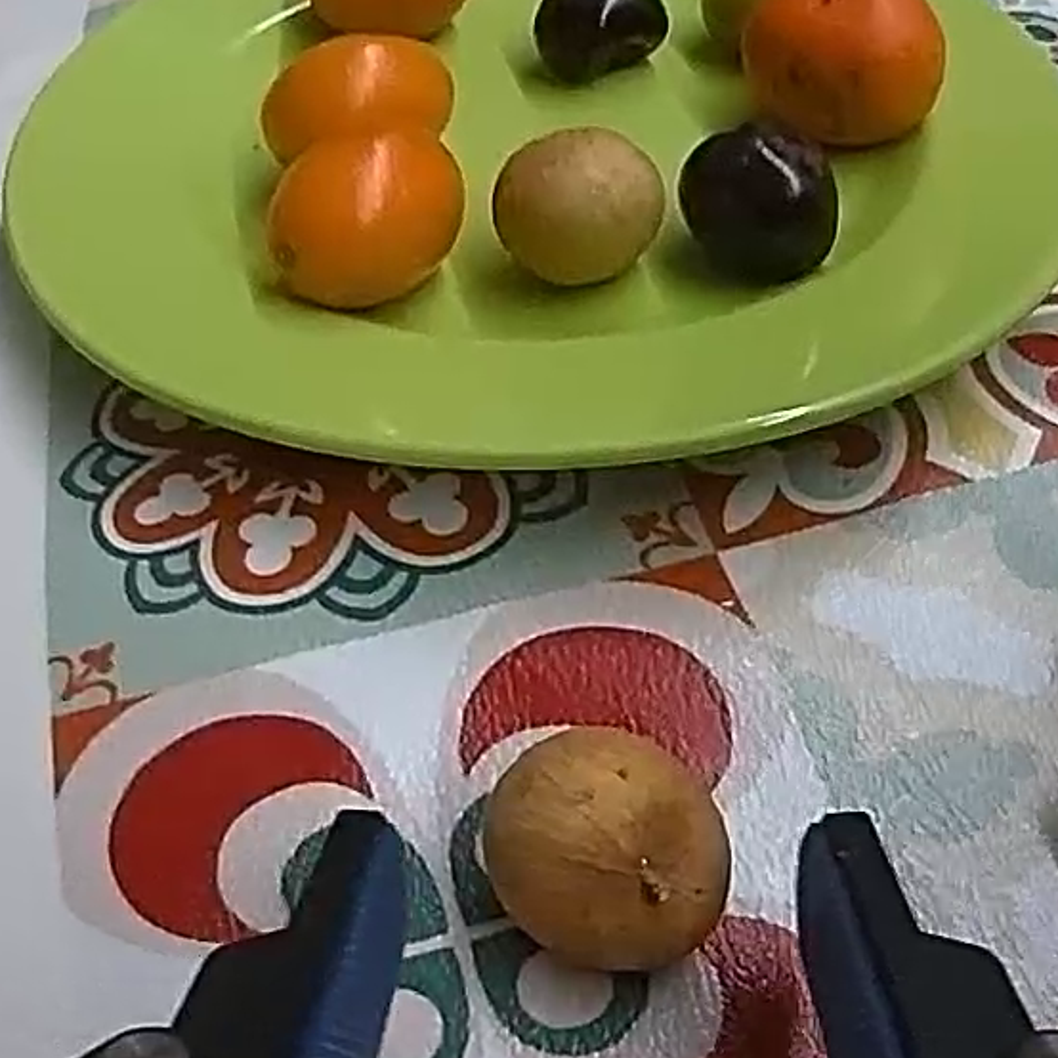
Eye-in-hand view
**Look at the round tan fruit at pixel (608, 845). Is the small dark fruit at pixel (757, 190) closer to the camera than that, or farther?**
farther

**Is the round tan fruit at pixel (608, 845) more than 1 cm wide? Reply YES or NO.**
YES

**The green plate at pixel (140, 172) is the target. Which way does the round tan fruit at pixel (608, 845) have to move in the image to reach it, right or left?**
left

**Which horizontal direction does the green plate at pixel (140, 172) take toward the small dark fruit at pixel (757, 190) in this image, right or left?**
right

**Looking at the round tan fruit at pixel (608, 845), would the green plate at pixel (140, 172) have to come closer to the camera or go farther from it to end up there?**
closer

